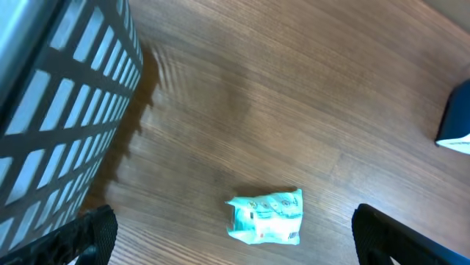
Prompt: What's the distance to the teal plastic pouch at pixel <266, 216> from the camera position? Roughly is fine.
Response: It's about 0.31 m away.

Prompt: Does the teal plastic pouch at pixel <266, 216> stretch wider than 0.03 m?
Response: yes

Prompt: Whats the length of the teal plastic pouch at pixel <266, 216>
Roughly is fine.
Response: I make the teal plastic pouch at pixel <266, 216> about 0.10 m.

